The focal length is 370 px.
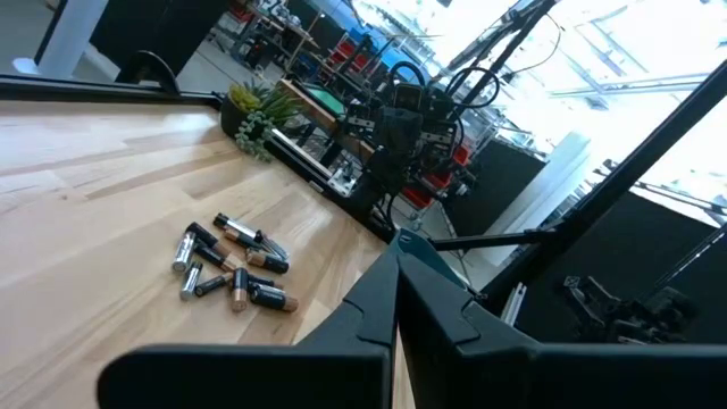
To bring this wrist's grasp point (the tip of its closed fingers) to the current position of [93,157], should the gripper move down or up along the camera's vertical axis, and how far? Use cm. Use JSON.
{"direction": "up", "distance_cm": 7.1}

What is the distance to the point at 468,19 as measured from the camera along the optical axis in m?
4.740

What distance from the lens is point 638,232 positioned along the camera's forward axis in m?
0.684

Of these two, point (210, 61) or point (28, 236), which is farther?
point (210, 61)

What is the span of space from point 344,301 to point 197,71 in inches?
182.87

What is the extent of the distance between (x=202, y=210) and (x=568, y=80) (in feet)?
17.230

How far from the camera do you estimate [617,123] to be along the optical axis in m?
4.410

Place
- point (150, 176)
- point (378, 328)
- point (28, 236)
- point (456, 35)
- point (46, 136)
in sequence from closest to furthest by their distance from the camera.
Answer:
1. point (378, 328)
2. point (28, 236)
3. point (46, 136)
4. point (150, 176)
5. point (456, 35)

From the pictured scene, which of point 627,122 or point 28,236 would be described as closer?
point 28,236

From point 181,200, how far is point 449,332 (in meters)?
0.419

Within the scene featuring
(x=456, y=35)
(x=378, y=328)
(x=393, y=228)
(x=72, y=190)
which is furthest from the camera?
(x=456, y=35)

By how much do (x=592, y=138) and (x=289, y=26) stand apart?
14.671 ft

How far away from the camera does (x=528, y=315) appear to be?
0.746 m

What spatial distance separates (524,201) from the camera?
4821 mm

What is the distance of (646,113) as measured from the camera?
4.190 m

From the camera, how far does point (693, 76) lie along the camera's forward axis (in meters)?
3.708

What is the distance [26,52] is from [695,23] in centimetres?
535.9

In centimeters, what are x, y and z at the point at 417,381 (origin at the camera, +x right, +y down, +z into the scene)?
(1.1, 3.8, 8.1)

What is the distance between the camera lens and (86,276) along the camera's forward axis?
0.265 m

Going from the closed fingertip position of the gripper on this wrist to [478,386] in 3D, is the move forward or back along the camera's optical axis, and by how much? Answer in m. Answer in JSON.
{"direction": "back", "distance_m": 0.059}

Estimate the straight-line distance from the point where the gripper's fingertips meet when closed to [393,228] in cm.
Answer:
68.9

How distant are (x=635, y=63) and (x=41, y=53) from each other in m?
5.382

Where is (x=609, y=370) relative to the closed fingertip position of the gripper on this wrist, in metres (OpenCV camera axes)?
(0.014, -0.003, -0.074)

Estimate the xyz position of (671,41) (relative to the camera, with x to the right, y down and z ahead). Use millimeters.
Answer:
(3134, -1701, 3724)

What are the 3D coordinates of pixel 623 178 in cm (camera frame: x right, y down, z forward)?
(48.8, -5.4, 69.1)

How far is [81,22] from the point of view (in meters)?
1.978
